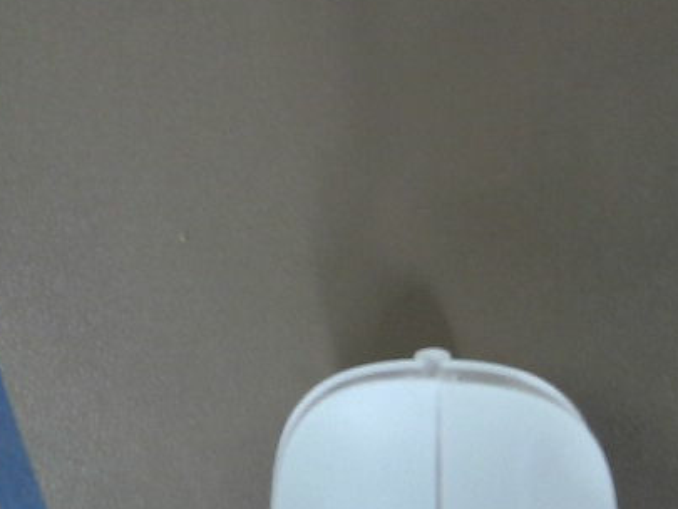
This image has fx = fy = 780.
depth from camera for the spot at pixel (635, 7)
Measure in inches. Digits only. 5.1
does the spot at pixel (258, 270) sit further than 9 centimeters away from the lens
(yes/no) yes
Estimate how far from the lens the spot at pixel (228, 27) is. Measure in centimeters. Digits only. 13.6
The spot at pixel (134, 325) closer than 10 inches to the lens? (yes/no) yes
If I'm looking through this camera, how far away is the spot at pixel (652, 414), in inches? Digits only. 6.1
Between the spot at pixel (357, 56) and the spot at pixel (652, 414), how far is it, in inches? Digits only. 3.6
